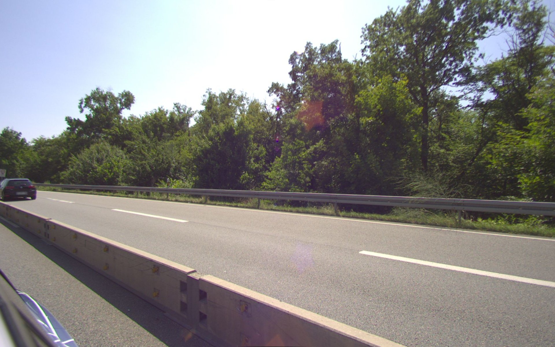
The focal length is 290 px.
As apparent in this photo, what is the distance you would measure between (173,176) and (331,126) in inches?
724

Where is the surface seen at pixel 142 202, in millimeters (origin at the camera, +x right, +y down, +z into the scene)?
(-7974, 1775, 17577)

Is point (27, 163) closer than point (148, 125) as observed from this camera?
No

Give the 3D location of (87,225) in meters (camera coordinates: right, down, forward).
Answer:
(-5.88, 1.62, 9.10)

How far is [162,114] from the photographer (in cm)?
4210

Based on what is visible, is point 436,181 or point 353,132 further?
point 353,132

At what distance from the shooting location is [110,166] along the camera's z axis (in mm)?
32965

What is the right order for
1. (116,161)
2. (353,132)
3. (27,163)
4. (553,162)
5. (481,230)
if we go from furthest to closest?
(27,163) → (116,161) → (353,132) → (553,162) → (481,230)

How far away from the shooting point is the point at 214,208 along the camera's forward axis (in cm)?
1379

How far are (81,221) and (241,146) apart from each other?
464 inches

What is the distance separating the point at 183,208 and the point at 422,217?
10305mm

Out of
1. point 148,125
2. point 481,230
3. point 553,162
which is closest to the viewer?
point 481,230

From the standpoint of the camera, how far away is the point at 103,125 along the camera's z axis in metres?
54.1

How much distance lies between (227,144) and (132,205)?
734 cm

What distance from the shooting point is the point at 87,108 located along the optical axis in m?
55.6

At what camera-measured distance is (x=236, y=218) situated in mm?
10249

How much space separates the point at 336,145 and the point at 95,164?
1120 inches

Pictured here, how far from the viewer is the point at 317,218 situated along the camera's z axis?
10.0 meters

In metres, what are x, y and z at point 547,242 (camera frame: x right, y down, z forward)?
(5.93, 1.47, 6.24)

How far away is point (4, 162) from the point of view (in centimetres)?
5943

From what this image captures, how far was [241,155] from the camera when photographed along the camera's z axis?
2002cm

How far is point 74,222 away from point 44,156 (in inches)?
2843

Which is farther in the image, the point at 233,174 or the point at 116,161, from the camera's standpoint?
the point at 116,161
